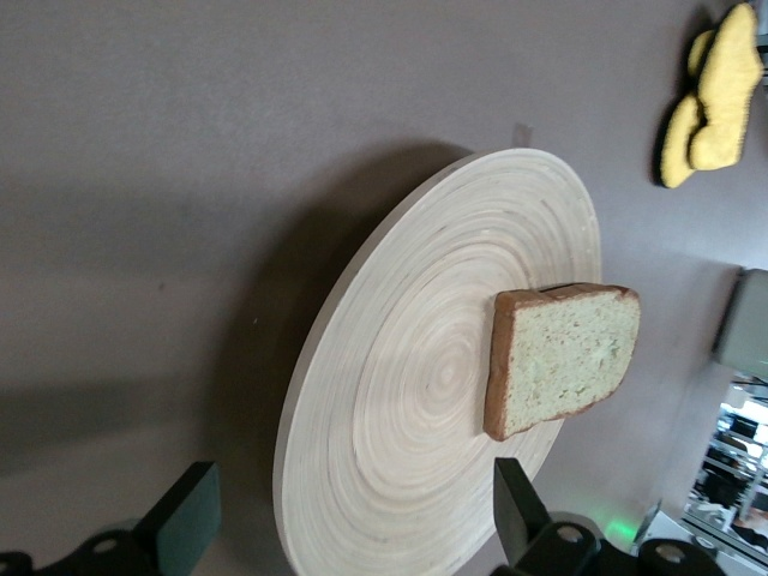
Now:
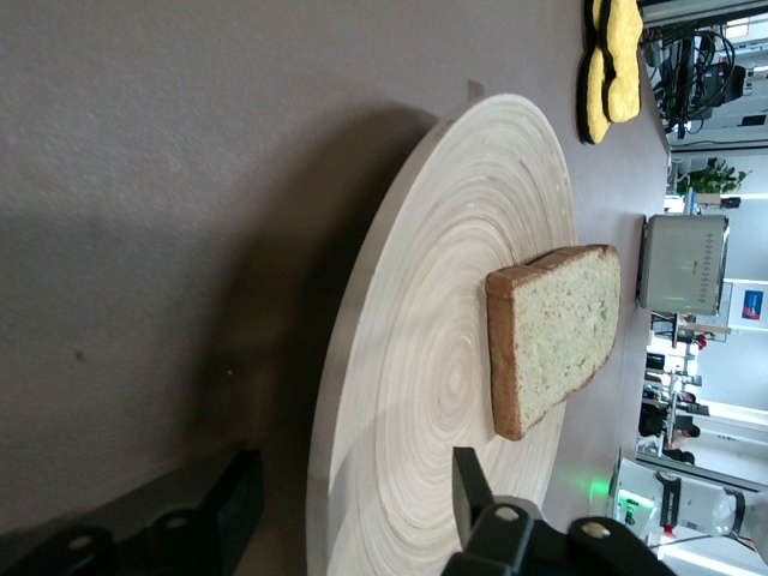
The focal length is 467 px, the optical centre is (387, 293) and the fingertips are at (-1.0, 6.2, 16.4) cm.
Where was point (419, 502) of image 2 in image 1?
[390, 461]
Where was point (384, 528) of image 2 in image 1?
[351, 467]
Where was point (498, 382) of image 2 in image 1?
[492, 387]
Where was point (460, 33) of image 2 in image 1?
[514, 81]
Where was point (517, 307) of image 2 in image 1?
[518, 326]
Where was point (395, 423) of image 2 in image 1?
[379, 391]
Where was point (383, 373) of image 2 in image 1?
[373, 347]
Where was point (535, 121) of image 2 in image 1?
[559, 171]
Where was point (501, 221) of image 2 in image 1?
[518, 249]
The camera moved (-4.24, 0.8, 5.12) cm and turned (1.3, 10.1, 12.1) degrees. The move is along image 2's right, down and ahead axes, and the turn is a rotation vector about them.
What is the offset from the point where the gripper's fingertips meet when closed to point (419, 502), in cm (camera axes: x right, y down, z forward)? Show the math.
Match in image 1: (390, 461)
Lens distortion: small
With the camera's turn undone = (390, 461) rotated by (-1.3, -10.1, -12.1) degrees = (344, 479)
Parallax in x = 344 - 419 = -75 px
Pixels from centre = 344 - 387 = -43 px
Depth = (focal length * move right - pixels from centre * move ahead) / parallax = (467 * (-4.24) - (-43) * 5.12) / (-75) = (-1980.08 - (-220.16)) / (-75) = -1759.92 / (-75) = 23.5 cm
Right of the camera = (x - centre x) * depth / focal length = (419 - 387) * 23.5 / 467 = 1.6 cm
Down from the camera = (y - centre y) * depth / focal length = (502 - 293) * 23.5 / 467 = 10.5 cm
From the fingertips = (right, down, depth) - fingertips = (1.6, 10.5, 23.5) - (-1.0, 6.2, 16.4) = (2.6, 4.3, 7.1) cm
Would the fingertips close on that exact spot? no
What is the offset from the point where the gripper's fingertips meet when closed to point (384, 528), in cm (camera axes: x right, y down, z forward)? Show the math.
Match in image 1: (351, 467)
Lens distortion: small
With the camera's turn undone = (351, 467) rotated by (-1.3, -10.1, -12.1) degrees = (306, 496)
Parallax in x = 306 - 384 = -78 px
Pixels from centre = 306 - 387 = -81 px
Depth = (focal length * move right - pixels from centre * move ahead) / parallax = (467 * (-4.24) - (-81) * 5.12) / (-78) = (-1980.08 - (-414.72)) / (-78) = -1565.36 / (-78) = 20.1 cm
Right of the camera = (x - centre x) * depth / focal length = (384 - 387) * 20.1 / 467 = -0.1 cm
Down from the camera = (y - centre y) * depth / focal length = (528 - 293) * 20.1 / 467 = 10.1 cm
From the fingertips = (right, down, depth) - fingertips = (-0.1, 10.1, 20.1) - (-1.0, 6.2, 16.4) = (0.9, 3.9, 3.7) cm
Would the fingertips close on that exact spot? no
